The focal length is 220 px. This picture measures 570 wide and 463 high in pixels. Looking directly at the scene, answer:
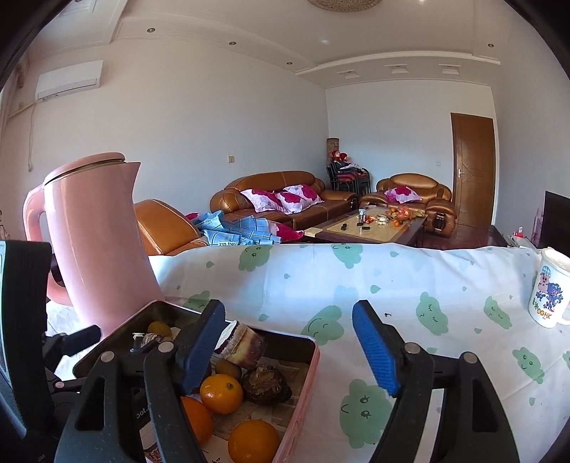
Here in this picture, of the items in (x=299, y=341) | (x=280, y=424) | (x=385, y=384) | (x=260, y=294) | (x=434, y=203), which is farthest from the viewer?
(x=434, y=203)

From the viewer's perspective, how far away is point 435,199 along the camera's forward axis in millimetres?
2847

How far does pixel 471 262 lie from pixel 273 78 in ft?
12.680

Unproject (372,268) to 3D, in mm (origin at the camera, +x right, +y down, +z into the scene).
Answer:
(114, 31, 280)

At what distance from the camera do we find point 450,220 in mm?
2449

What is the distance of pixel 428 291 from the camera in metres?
0.251

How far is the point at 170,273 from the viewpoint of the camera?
31.8 centimetres

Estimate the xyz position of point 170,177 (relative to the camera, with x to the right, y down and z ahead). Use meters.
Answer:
(-1.290, -0.750, 2.095)

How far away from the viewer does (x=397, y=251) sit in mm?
285

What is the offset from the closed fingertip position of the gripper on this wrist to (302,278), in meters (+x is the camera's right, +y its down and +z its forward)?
(0.019, 0.008, 0.162)

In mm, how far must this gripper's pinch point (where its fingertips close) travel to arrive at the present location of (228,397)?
90

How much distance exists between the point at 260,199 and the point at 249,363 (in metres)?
2.273

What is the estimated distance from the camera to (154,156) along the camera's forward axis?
188.4cm

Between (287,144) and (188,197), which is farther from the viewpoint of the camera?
(287,144)

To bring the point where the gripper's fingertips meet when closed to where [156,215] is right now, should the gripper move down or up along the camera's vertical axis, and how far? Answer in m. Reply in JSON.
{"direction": "up", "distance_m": 0.206}

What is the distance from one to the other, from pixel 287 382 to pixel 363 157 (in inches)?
176.64

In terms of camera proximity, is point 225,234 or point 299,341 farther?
point 225,234

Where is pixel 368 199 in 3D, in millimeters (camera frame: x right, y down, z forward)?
(1268, -717, 3226)

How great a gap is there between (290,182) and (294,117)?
54.18 inches

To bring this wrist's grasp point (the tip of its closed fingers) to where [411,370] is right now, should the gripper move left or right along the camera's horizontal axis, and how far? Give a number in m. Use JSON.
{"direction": "right", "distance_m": 0.044}

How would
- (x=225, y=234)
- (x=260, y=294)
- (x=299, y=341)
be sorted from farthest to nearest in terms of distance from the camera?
1. (x=225, y=234)
2. (x=260, y=294)
3. (x=299, y=341)

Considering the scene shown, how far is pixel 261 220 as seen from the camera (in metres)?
1.540

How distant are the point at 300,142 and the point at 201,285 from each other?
3.849 meters

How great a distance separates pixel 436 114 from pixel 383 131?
1.162 meters

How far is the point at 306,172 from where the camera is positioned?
3.566 meters

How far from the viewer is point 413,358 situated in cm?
6.7
